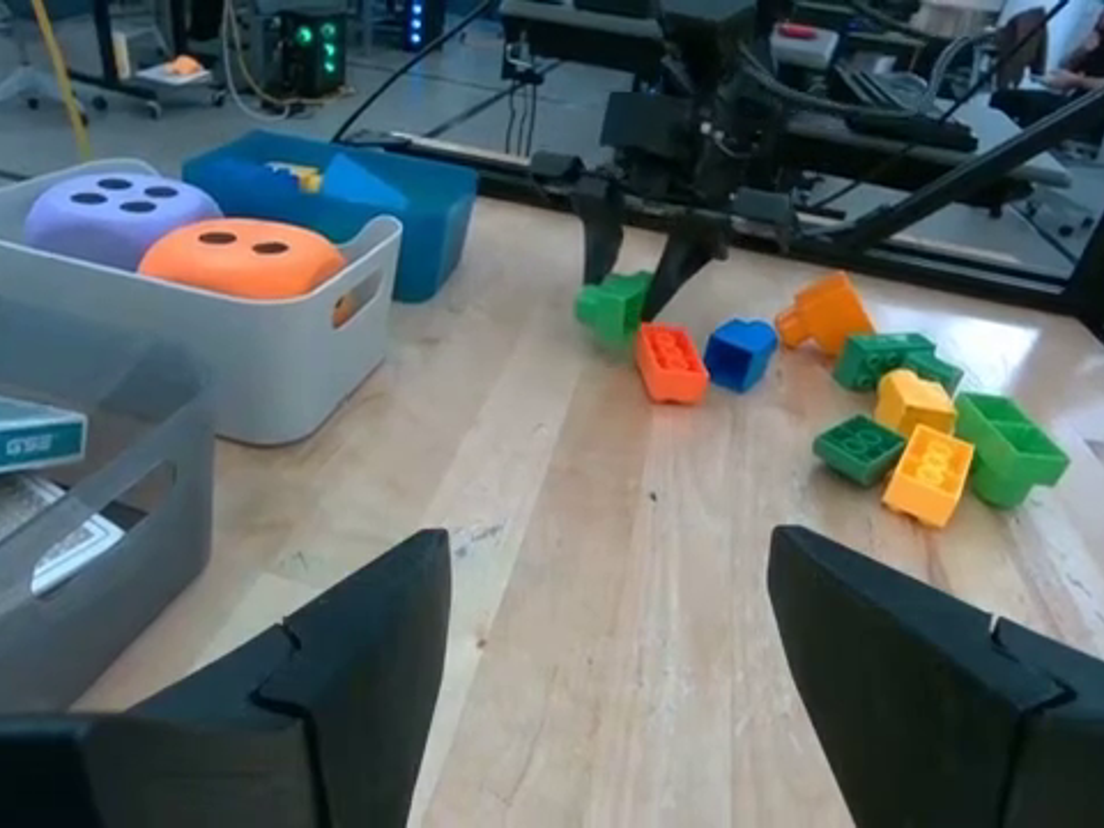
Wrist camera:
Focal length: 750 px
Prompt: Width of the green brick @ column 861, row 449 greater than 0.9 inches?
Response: Yep.

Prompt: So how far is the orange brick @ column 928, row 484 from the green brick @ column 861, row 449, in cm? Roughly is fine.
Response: approx 4 centimeters

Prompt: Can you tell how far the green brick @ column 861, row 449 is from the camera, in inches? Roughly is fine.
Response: It's 16 inches away.

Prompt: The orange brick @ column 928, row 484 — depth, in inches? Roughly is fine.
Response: About 15 inches.

